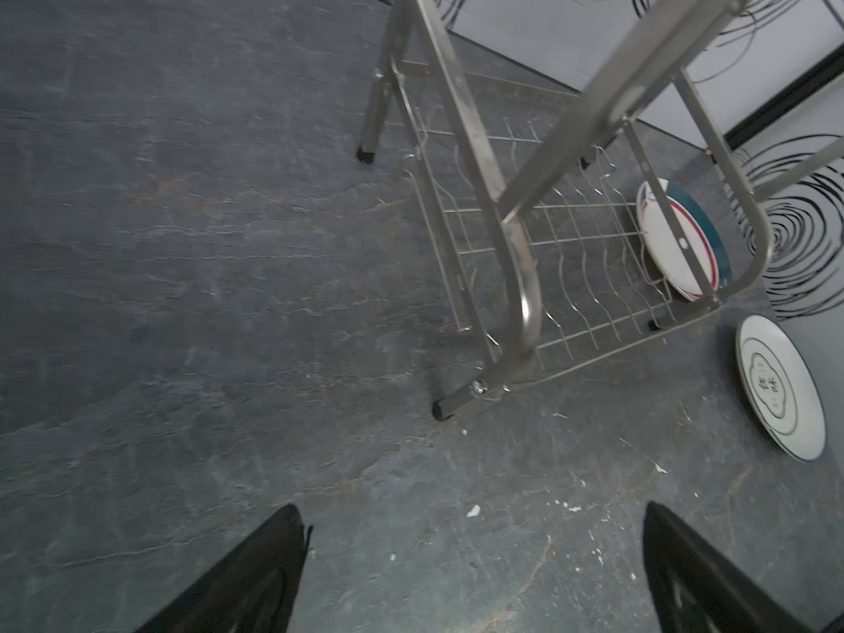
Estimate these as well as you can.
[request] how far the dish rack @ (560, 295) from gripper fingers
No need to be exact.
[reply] 33 cm
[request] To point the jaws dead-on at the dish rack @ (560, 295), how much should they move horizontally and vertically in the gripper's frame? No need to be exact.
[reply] right by 10 cm, down by 8 cm
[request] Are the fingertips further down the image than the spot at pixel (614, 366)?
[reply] yes
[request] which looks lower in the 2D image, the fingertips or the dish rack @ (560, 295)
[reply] the fingertips
